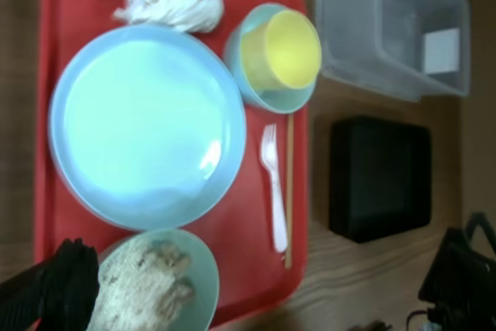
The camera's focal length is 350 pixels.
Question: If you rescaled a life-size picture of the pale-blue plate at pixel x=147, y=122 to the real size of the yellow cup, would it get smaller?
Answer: yes

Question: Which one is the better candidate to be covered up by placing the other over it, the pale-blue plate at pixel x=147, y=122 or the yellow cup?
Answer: the yellow cup

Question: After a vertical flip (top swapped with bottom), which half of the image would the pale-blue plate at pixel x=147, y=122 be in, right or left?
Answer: left

